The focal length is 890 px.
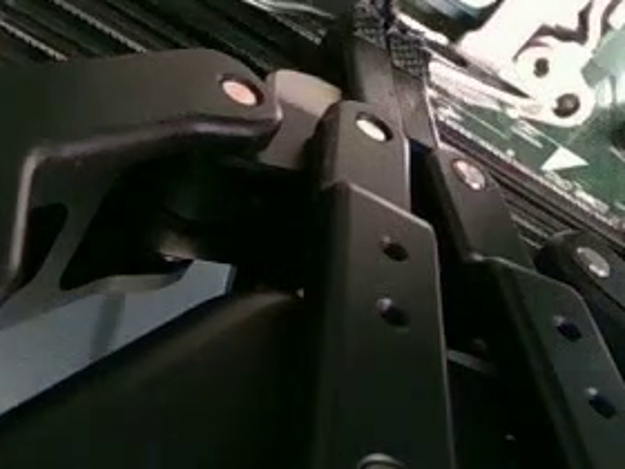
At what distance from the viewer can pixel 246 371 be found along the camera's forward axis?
81 millimetres

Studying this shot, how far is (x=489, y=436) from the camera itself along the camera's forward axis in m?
0.087

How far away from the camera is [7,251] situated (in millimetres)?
74

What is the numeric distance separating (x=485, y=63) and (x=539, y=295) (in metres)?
0.068

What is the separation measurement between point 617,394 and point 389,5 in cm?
8.5

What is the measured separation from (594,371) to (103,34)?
0.107 meters

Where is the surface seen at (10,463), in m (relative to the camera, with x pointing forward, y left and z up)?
(0.063, 0.021, -0.016)

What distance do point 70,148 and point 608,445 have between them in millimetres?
57

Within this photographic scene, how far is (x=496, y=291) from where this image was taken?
9.9 cm

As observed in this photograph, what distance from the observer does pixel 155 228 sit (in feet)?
0.356

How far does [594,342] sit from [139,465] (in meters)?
0.051

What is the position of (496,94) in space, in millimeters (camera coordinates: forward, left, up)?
(166, -35, 26)

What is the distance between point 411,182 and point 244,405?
2.20 inches

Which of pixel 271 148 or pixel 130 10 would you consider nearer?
pixel 271 148

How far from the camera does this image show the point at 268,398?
3.11 inches

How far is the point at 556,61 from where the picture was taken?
0.511 ft

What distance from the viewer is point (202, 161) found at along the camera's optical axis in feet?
0.349

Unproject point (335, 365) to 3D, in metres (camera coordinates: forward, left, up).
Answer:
(0.075, -0.002, -0.011)

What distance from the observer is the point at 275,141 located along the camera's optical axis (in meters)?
0.115
